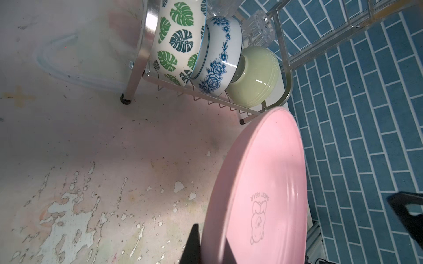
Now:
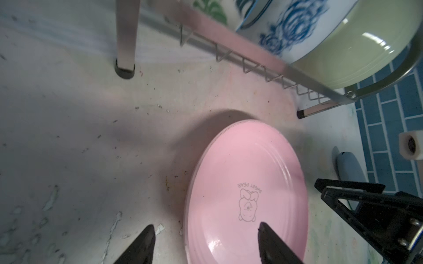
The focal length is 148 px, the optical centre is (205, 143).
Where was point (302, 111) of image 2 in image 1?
[242, 120]
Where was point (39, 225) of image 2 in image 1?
[86, 182]
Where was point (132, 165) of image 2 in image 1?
[132, 153]
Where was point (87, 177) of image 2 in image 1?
[108, 158]
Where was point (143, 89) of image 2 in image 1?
[136, 110]
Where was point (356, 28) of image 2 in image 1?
[249, 78]
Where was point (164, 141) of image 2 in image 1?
[149, 140]
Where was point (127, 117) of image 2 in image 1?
[128, 126]
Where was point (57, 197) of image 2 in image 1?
[94, 168]
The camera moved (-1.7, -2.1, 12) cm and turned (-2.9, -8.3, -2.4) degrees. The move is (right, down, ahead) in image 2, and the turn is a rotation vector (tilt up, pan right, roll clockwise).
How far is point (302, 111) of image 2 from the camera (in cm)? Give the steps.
In image 1: (242, 120)
Lens distortion: small
With the camera's turn undone = (242, 120) rotated by (2.9, 8.3, 2.4) degrees = (267, 113)
Shift in x = 267 - 302 = -35 px
Pixels from centre = 267 - 205 = 62 px
Depth = (focal length * move right - pixels from centre * move ahead) / shift = (148 * (-1.7) - 62 * 12) / (-35) = (-251.6 - 744) / (-35) = -995.6 / (-35) = 28.4 cm
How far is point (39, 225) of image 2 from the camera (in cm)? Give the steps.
In image 1: (86, 182)
Lens distortion: small, but non-square pixels can throw off triangulation
Depth ~ 10.0 cm
